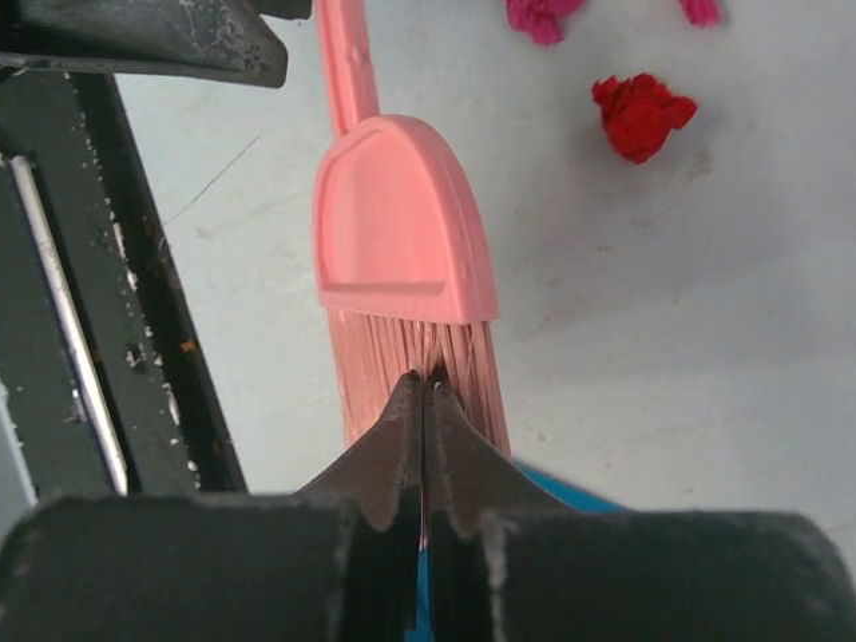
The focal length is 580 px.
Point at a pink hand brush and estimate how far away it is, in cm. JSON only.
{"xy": [403, 270], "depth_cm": 14.7}
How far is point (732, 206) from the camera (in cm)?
24.4
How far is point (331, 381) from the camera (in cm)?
30.3
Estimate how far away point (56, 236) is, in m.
0.336
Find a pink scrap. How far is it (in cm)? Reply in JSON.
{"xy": [537, 27], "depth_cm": 25.0}
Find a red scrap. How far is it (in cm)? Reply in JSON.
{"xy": [648, 113], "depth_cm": 22.2}
